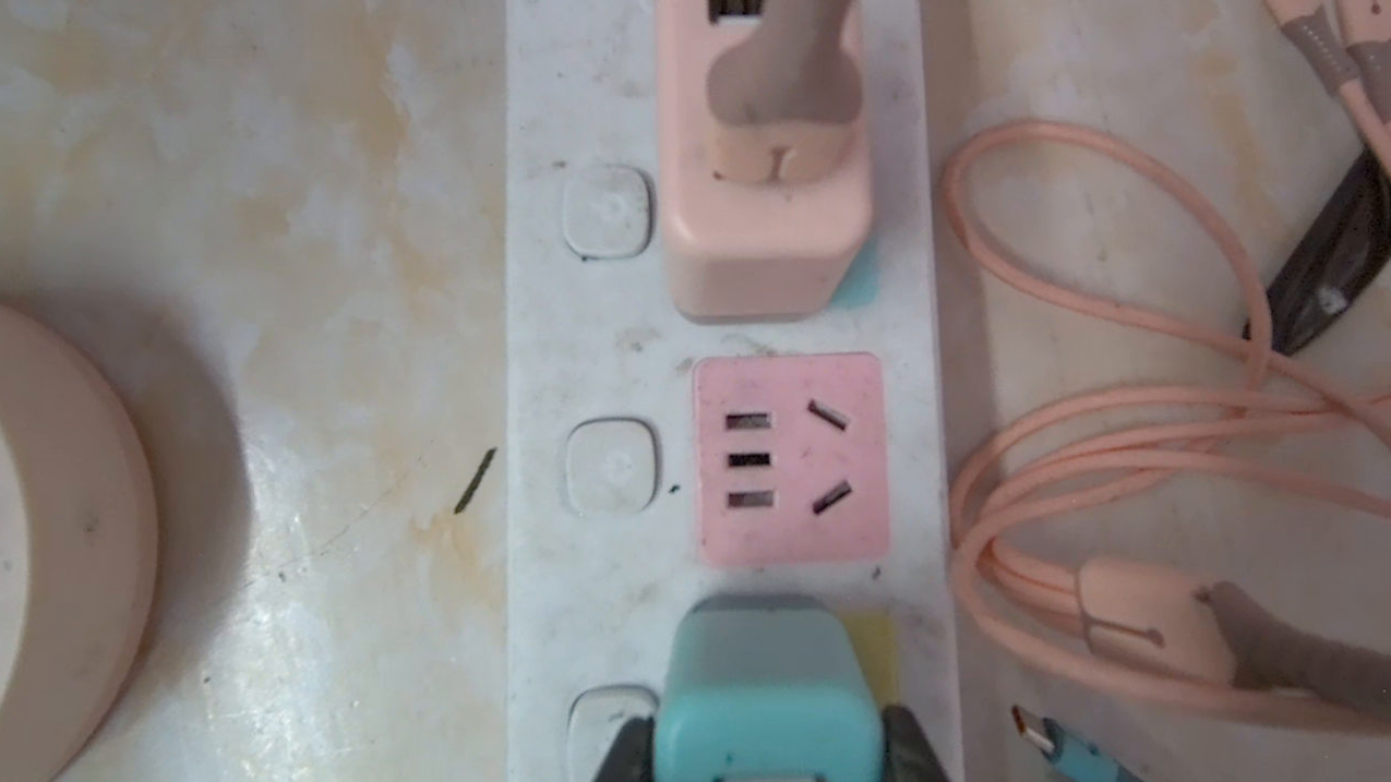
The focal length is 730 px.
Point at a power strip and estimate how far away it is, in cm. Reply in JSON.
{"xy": [612, 382], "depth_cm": 12.8}
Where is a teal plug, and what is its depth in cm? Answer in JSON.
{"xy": [765, 732], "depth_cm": 8.1}
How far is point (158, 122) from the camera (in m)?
0.155
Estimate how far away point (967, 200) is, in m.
0.168
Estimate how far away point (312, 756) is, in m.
0.145
